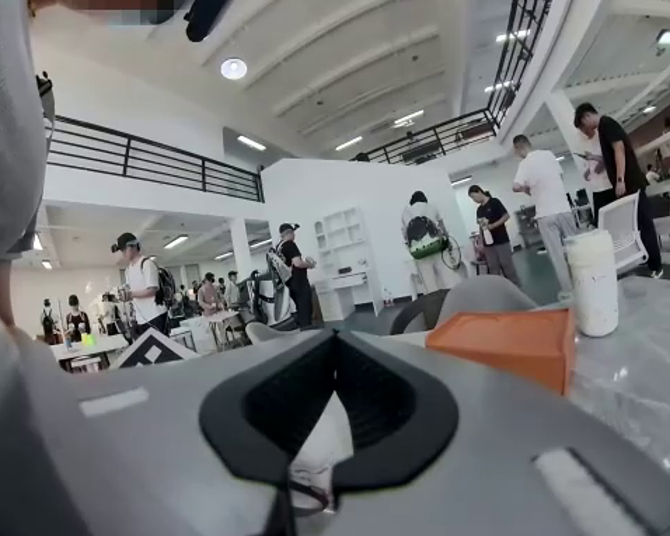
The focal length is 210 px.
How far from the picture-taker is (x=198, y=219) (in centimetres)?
366.8

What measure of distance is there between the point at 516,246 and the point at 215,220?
7415 mm

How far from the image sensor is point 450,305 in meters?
0.78

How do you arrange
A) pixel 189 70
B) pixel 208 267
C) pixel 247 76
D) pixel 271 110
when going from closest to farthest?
pixel 189 70, pixel 247 76, pixel 271 110, pixel 208 267

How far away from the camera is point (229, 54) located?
3053 mm

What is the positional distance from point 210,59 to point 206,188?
3.29 m

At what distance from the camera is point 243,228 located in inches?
159.90

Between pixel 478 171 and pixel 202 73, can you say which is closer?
pixel 202 73

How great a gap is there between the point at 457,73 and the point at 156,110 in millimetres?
7366

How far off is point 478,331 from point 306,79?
22.172 feet

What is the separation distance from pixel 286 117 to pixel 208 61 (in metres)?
3.01

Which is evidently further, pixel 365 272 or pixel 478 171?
pixel 478 171

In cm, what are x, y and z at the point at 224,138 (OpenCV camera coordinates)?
(-319.6, -354.9, 486.5)

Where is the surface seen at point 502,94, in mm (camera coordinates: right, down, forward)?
(3830, -3683, 2921)

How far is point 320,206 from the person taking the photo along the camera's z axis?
4014 millimetres

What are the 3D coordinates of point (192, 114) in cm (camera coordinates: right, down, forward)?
(-315.8, -315.6, 328.9)

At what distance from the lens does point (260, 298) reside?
3155mm

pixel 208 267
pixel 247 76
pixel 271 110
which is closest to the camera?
pixel 247 76

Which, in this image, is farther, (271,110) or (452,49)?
(271,110)

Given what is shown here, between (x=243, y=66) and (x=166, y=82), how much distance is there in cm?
181.4

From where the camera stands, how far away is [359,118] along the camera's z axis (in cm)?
631.2

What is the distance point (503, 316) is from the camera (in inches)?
13.96

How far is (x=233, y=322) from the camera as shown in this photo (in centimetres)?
271.0
